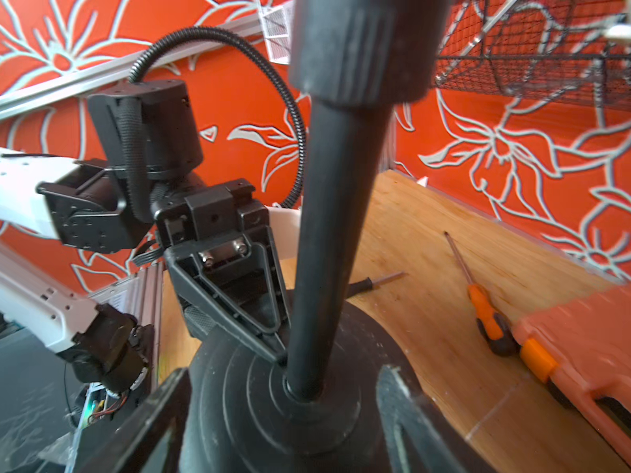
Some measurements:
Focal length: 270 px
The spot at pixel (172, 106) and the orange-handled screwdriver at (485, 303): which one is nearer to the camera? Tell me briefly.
The spot at pixel (172, 106), by the look of it.
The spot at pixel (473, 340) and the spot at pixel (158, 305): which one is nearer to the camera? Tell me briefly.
The spot at pixel (473, 340), by the look of it.
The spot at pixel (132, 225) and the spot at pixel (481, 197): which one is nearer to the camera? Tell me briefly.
The spot at pixel (132, 225), by the look of it.
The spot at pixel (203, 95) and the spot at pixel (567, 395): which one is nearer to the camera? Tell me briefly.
The spot at pixel (567, 395), by the look of it.
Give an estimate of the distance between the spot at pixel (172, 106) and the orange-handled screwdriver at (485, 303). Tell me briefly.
My estimate is 0.472m.
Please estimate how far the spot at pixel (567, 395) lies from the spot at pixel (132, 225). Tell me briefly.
I get 0.482m.
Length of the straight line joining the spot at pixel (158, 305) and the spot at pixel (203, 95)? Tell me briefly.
My estimate is 0.459m.
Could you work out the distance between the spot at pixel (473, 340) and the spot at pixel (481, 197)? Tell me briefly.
Estimated: 0.348m.
